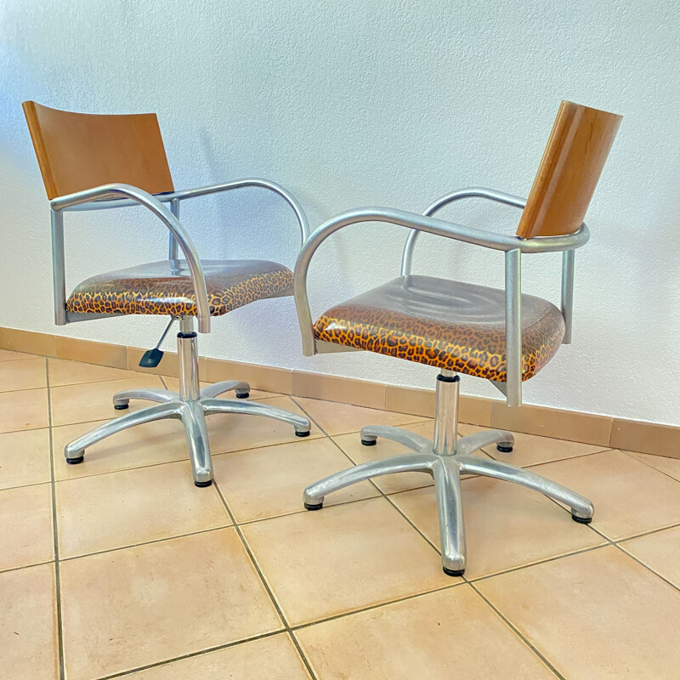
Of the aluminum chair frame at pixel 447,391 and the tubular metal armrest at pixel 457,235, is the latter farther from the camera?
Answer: No
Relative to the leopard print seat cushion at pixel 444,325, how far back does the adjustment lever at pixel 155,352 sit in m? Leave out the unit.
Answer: 0.52
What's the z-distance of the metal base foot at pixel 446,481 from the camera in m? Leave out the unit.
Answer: 2.00
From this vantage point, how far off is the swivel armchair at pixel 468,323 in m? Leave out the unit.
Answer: 1.80
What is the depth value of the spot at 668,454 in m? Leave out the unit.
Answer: 2.37
